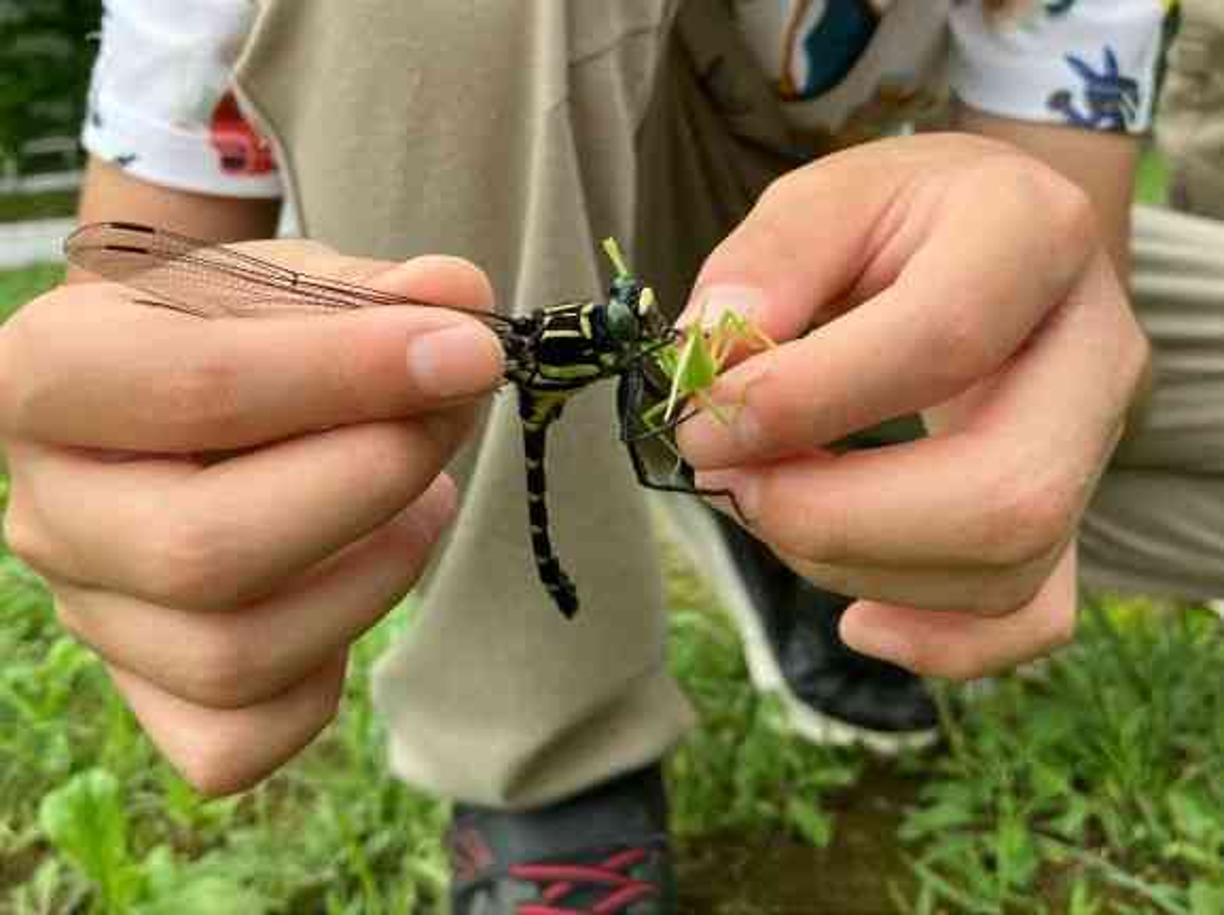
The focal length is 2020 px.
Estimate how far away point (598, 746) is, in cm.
32.8
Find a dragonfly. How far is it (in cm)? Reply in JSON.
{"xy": [528, 350], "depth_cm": 25.5}
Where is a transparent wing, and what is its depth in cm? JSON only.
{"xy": [221, 278], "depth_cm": 25.5}
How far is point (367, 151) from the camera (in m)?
0.28
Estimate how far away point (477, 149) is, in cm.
27.8
